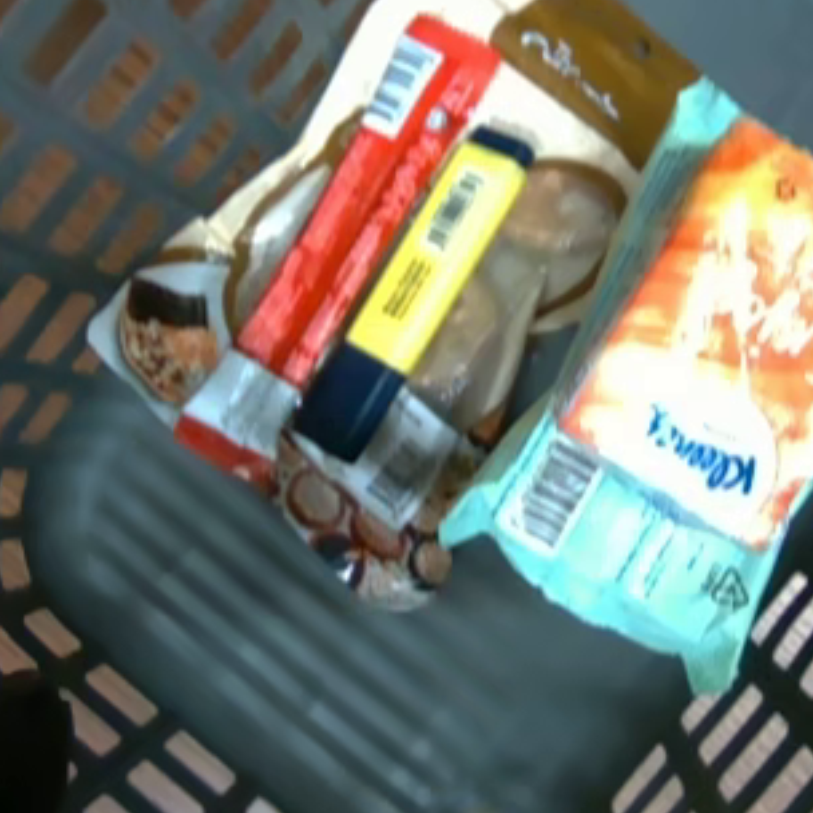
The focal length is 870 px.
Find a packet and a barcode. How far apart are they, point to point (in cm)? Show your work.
Packet: pixel (774, 276), depth ≈ 17.6 cm
Barcode: pixel (413, 65), depth ≈ 27.7 cm
Gap across the image ≈ 11.9 cm
Depth gap = 27.7 - 17.6 = 10.1 cm
Total distance = √(gap across the image² + depth gap²) = √(11.9² + 10.1²) = 15.6 cm
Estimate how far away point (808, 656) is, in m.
0.25
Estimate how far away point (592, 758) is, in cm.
31.0
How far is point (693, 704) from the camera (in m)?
0.29
